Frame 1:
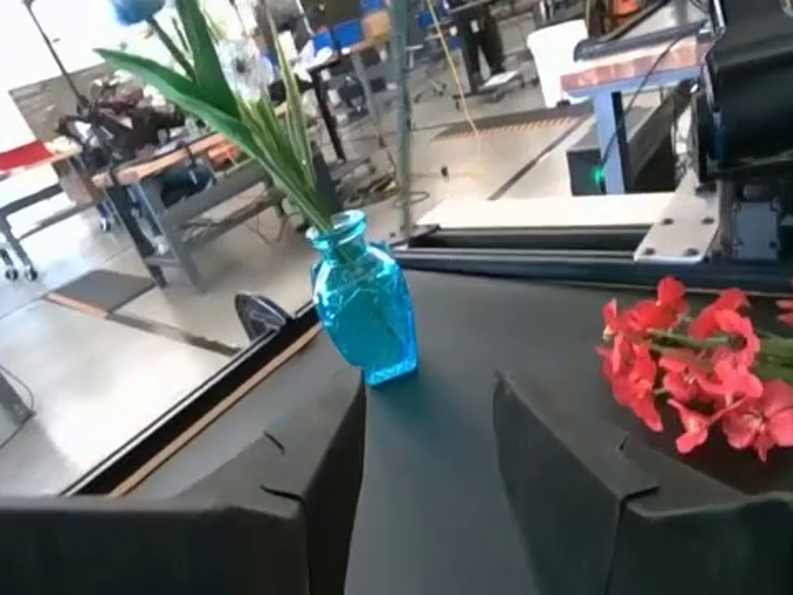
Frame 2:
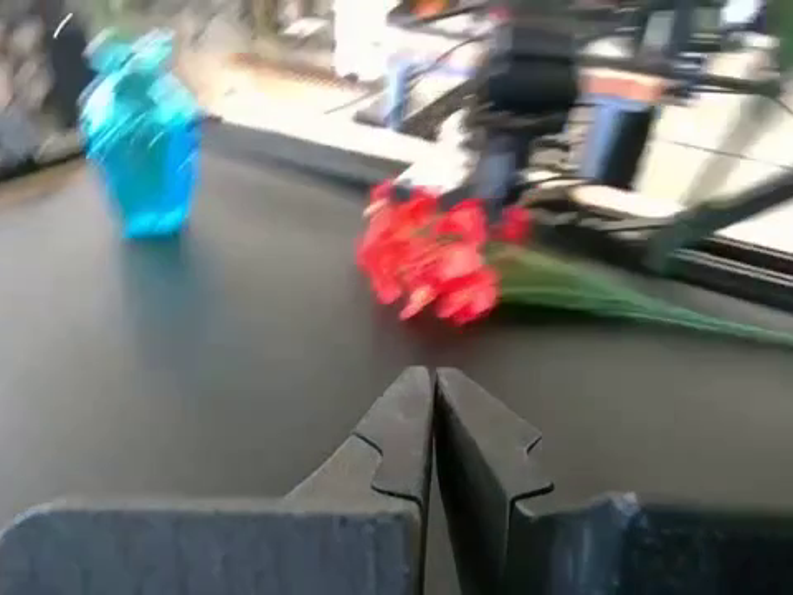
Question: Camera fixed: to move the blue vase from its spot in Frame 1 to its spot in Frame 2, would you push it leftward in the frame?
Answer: yes

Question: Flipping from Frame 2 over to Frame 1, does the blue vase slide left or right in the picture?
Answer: right

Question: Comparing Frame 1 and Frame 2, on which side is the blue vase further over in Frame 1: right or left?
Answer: right

